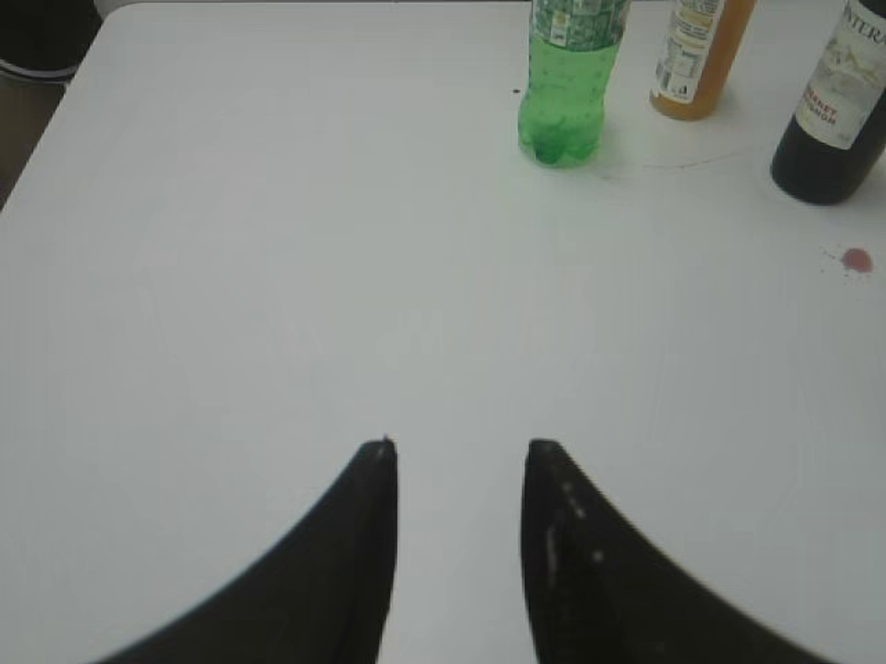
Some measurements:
Which way do we move the white label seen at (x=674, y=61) to line it up with the gripper, right or left in the photo?
Answer: left
Judging by the picture, is the bottle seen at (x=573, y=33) right of the gripper or left of it?
Answer: right
Would a 7 inches advance of the gripper push its fingertips past the spot where they're even with the bottle?
Answer: no
